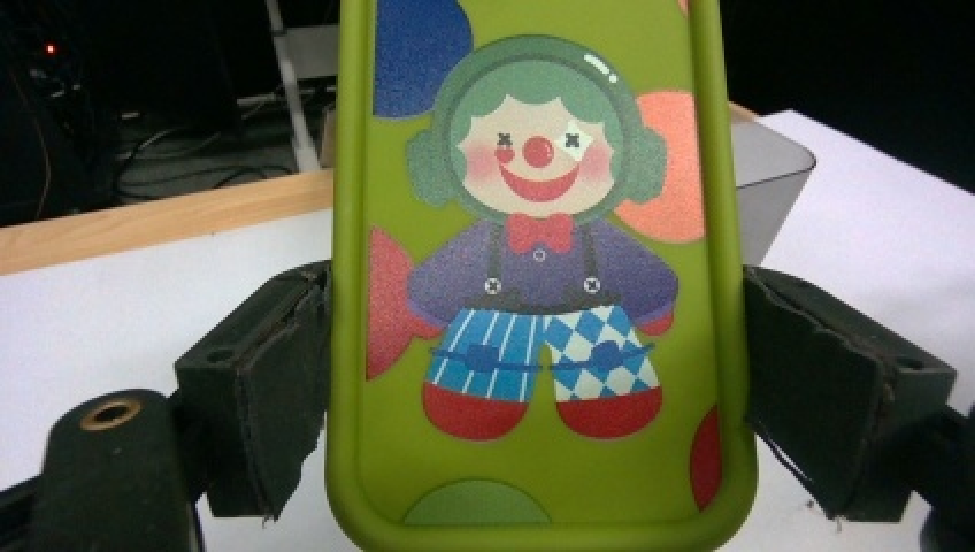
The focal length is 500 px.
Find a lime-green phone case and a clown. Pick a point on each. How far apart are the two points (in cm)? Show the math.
Lime-green phone case: at (539, 431), depth ~ 8.6 cm
Clown: at (536, 150), depth ~ 9.2 cm
Difference across the image ~ 5.0 cm
Depth difference = 9.2 - 8.6 = 0.6 cm
Straight-line distance = sqrt(difference across the image**2 + depth difference**2) = sqrt(5.0**2 + 0.6**2) = 5.0 cm
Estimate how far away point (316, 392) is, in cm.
7.9
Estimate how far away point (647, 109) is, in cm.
9.4
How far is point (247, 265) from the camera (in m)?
0.333
